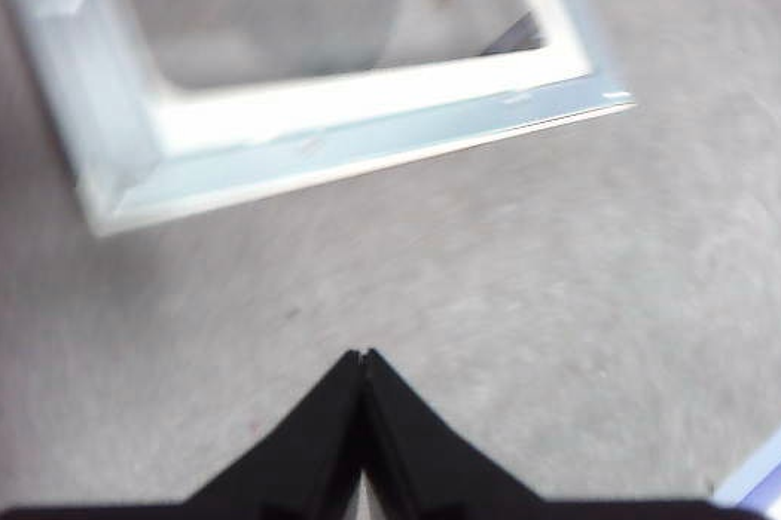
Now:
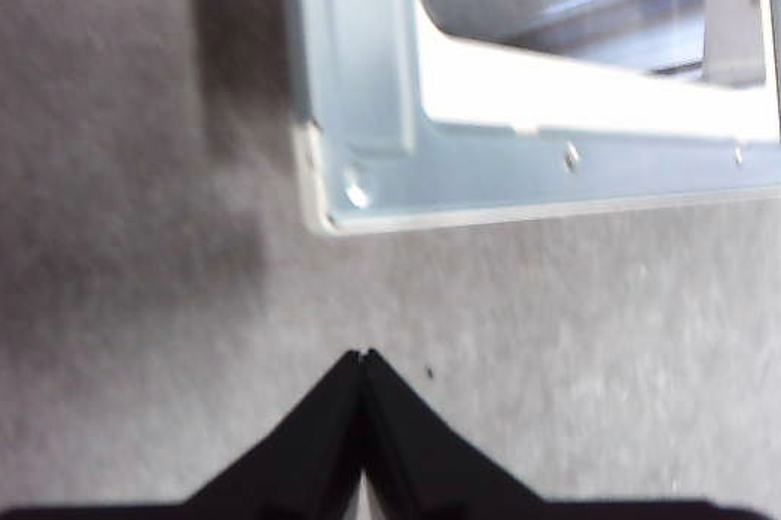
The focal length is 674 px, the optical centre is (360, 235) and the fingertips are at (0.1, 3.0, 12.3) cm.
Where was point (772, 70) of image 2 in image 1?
[560, 24]
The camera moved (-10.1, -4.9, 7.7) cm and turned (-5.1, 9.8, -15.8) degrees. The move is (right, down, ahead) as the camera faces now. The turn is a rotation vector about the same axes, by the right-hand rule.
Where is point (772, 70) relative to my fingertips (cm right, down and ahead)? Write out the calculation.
Same point in image 1: (560, 24)
Lens distortion: small
With the camera's turn undone = (560, 24) rotated by (5.1, -9.8, 15.8) degrees = (501, 14)
Disparity in x = 501 - 772 = -271 px
Pixels from centre = 501 - 360 = 141 px
Depth = (focal length × move right - pixels from centre × move ahead) / disparity = (674 × (-10.1) - 141 × 7.7) / (-271) = (-6807.4 - 1085.7) / (-271) = -7893.1 / (-271) = 29.1 cm
Right of the camera ≈ 17.6 cm
Down from the camera ≈ -7.1 cm
From the fingertips = (right, down, depth) - fingertips = (17.6, -7.1, 29.1) - (0.1, 3.0, 12.3) = (17.5, -10.1, 16.8) cm
Between the fingers? no
